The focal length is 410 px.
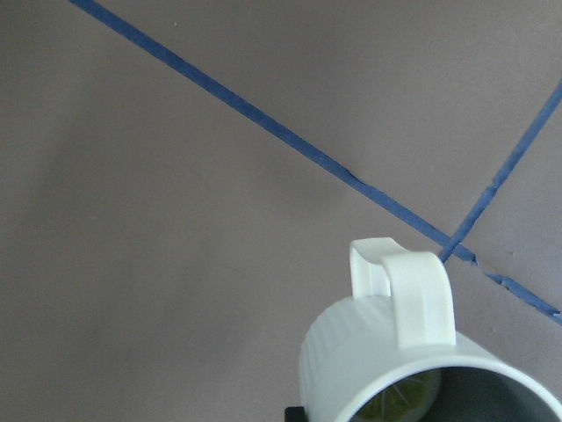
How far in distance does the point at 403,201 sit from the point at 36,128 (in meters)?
0.29

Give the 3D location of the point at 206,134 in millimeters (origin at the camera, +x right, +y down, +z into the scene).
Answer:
(-57, -60, 313)

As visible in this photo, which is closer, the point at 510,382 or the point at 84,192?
the point at 510,382

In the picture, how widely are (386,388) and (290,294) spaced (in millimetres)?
204

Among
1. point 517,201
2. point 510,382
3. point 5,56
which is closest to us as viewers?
point 510,382

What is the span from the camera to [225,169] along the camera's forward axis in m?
0.32

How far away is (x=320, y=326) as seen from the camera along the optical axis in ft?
0.45

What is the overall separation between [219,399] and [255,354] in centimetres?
5.2

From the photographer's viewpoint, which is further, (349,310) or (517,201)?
(517,201)

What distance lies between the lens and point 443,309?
104 millimetres

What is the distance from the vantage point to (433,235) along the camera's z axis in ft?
1.12

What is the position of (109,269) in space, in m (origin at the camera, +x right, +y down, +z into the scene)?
(-0.138, 0.045, 0.327)

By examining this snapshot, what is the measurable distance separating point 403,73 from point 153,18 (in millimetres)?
191

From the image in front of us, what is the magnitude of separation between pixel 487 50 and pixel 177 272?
30.0 cm

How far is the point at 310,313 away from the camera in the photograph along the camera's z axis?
346mm

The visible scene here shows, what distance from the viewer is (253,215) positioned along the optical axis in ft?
1.07

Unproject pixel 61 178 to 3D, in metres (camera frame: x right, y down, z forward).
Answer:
(-0.168, -0.027, 0.312)

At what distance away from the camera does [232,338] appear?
345mm

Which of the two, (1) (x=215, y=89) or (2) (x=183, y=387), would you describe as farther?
(2) (x=183, y=387)

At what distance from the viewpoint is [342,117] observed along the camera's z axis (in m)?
0.32

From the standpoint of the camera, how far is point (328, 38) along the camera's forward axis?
30.7 centimetres

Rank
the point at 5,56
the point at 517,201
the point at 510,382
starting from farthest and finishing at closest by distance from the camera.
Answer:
the point at 517,201, the point at 5,56, the point at 510,382

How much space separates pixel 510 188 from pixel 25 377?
43.3cm
